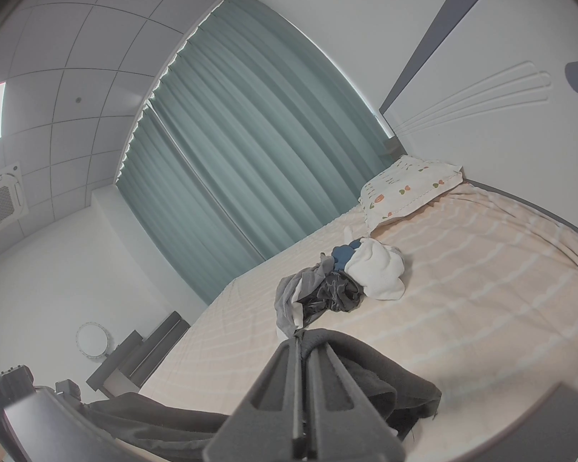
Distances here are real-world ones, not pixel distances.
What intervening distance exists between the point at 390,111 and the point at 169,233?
2.929 metres

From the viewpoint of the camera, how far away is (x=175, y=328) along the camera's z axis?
2.308 meters

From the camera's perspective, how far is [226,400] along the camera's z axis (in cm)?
39.8

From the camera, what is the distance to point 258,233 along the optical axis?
6.636 feet

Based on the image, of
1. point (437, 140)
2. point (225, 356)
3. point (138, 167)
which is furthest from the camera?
point (138, 167)

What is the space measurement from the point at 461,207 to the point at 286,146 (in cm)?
144.1

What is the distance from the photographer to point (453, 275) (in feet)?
0.980

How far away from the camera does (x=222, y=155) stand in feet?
5.834

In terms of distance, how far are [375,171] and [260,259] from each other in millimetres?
1528

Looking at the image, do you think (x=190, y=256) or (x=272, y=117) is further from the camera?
(x=190, y=256)

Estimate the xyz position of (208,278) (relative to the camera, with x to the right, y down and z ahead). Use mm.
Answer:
(-1204, 690, 2599)

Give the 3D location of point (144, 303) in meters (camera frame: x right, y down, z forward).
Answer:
(-2.296, 1.092, 2.362)

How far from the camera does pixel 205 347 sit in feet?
2.722

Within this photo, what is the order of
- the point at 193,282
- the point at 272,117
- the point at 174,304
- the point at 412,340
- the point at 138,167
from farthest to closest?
the point at 193,282, the point at 174,304, the point at 138,167, the point at 272,117, the point at 412,340

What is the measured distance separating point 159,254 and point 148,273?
397 millimetres

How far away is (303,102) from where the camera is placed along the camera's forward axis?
1401mm

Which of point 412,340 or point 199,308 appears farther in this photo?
point 199,308

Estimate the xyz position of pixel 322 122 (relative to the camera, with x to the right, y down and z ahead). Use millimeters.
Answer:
(274, -917, 1424)

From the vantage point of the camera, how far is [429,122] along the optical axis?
0.510 meters

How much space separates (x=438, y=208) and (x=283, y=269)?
89.4 cm

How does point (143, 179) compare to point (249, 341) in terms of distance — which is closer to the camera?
point (249, 341)

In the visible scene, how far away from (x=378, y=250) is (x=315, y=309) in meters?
0.249

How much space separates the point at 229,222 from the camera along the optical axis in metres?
2.074
